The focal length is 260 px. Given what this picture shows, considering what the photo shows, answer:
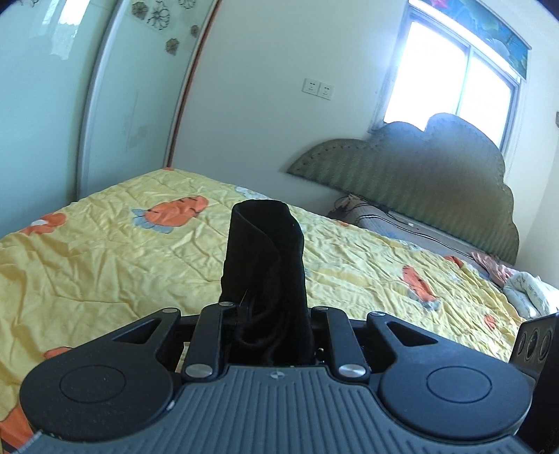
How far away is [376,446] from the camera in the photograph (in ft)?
0.117

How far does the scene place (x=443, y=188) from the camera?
1.461 meters

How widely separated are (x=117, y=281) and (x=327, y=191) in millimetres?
1427

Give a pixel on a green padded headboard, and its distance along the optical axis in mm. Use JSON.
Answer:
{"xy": [419, 168], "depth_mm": 1435}

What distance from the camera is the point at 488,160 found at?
4.450ft

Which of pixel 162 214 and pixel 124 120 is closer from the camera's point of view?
pixel 162 214

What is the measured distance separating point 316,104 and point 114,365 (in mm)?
1606

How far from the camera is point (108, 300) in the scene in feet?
0.847

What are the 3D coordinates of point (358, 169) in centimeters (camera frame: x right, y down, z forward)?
(49.4, -39.0, 148.4)

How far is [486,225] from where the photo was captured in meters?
1.518

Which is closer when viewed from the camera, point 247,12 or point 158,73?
point 158,73

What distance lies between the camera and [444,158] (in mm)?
1393

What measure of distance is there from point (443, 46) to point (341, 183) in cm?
132.1

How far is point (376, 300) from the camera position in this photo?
466 mm

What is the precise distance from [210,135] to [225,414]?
1662 millimetres

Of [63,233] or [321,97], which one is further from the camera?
[321,97]

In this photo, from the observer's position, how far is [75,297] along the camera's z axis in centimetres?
23.5

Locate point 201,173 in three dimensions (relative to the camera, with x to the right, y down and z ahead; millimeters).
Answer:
(-481, -393, 1608)

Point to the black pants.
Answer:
(266, 258)
